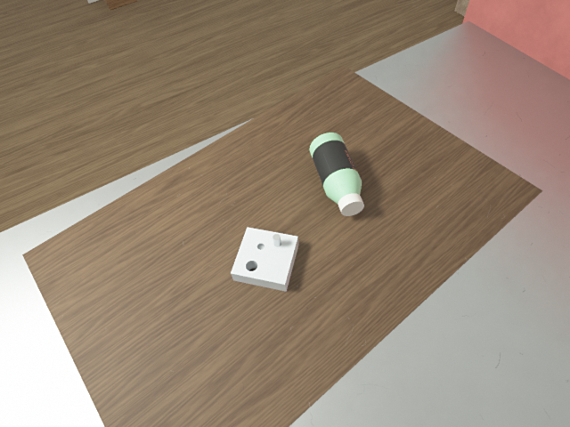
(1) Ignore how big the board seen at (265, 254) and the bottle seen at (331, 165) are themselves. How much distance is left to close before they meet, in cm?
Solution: 6
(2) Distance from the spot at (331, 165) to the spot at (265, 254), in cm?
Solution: 14
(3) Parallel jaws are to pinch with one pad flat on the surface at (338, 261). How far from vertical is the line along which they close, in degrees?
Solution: 0
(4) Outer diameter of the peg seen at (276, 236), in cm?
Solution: 1
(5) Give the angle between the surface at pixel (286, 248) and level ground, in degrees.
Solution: 1
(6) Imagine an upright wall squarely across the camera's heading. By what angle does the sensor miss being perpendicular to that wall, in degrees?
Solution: 35
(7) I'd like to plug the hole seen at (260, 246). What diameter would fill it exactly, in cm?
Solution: 1
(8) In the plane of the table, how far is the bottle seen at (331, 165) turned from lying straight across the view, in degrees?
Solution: 76
